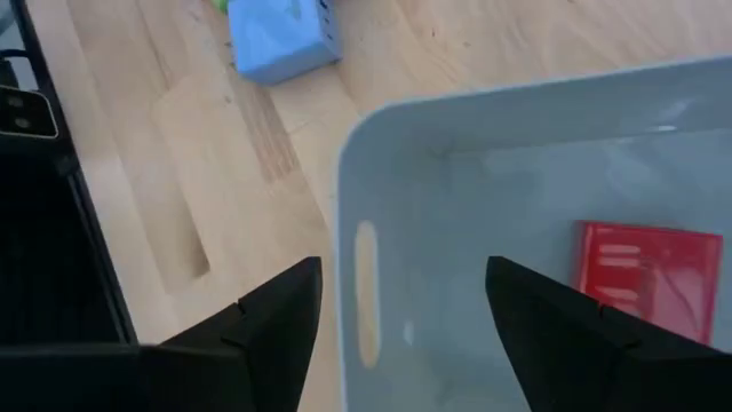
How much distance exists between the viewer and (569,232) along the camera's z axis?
0.599 feet

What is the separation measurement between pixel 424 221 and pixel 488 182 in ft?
0.132

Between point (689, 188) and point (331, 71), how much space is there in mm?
194

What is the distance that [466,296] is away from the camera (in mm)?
201

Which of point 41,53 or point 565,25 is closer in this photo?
point 565,25

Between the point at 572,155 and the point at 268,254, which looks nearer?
the point at 572,155

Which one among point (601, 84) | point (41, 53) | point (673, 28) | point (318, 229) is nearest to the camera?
point (601, 84)

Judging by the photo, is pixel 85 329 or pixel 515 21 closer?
pixel 515 21

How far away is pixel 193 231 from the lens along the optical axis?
0.273 m

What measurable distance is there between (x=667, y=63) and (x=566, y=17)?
0.341 ft

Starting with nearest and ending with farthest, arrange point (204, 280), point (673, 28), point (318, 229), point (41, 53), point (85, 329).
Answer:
point (673, 28), point (318, 229), point (204, 280), point (85, 329), point (41, 53)

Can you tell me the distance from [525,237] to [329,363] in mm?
140

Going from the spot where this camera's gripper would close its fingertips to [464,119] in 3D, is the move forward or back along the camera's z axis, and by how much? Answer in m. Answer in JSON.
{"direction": "forward", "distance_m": 0.033}

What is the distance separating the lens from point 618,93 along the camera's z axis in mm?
115

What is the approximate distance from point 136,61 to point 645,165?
356mm

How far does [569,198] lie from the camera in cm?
18.2

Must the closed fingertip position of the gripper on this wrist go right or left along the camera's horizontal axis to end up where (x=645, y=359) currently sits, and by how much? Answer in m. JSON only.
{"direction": "right", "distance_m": 0.029}

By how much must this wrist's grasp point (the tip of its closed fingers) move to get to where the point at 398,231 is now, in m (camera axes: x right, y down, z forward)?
(0.007, -0.005, 0.098)

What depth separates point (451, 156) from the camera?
20.3 cm

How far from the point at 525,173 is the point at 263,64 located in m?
0.158

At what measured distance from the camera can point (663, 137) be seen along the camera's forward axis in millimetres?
168

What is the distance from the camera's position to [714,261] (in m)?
0.146

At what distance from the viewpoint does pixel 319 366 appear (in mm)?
234

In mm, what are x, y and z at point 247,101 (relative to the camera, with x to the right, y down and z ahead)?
(-83, -73, 255)

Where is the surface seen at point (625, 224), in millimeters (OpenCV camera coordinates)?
(120, 8, 172)

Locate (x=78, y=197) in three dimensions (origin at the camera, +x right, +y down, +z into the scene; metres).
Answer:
(-0.253, -0.009, 0.322)

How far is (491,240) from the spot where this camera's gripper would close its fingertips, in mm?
103
